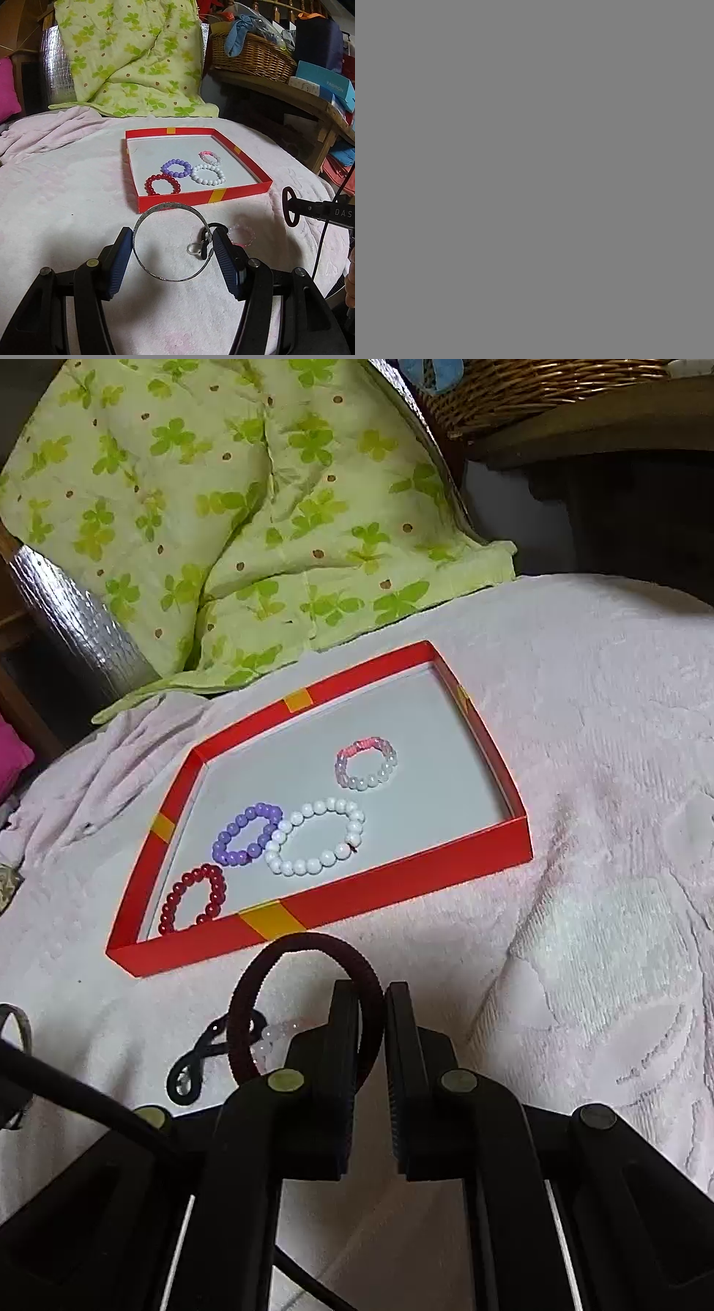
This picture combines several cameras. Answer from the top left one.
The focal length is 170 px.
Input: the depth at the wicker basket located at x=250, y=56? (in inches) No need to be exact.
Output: 22 in
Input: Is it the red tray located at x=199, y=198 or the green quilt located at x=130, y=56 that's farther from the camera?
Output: The green quilt
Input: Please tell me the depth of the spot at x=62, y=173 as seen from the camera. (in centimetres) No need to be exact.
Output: 30 cm
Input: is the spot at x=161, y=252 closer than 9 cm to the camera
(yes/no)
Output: No
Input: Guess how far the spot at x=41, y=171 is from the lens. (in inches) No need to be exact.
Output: 12 in
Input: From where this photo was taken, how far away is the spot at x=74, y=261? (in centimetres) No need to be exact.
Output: 16 cm
